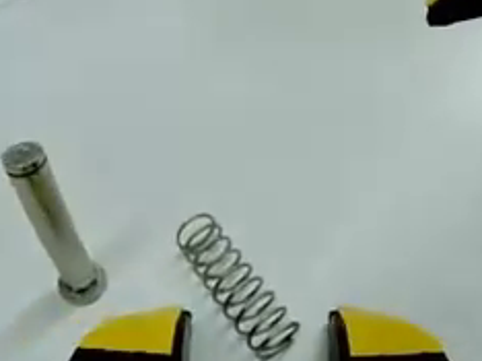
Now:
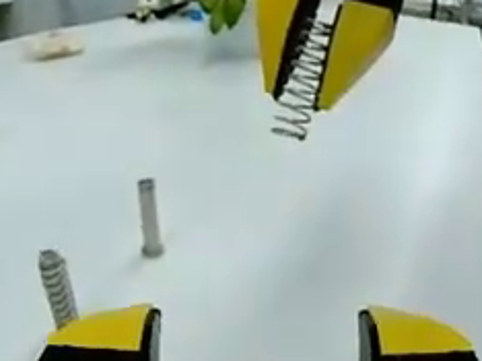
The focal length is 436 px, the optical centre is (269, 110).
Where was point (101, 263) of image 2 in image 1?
out of view
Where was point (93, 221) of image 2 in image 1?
[7, 202]
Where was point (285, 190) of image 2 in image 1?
[371, 134]
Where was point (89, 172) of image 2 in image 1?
[34, 94]
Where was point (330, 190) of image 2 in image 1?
[452, 136]
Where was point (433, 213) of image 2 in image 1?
out of view
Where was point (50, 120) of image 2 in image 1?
[17, 11]
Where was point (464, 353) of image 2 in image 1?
on the gripper
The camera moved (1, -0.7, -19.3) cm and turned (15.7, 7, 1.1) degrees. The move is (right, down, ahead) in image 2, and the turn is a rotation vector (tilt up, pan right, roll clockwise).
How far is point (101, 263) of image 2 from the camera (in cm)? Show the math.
Same point in image 1: out of view, so can't triangulate
Depth by eye ≈ 27.7 cm
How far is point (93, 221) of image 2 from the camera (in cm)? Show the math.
Same point in image 1: (7, 202)
Lens distortion: too large to triangulate
Depth by eye ≈ 32.4 cm
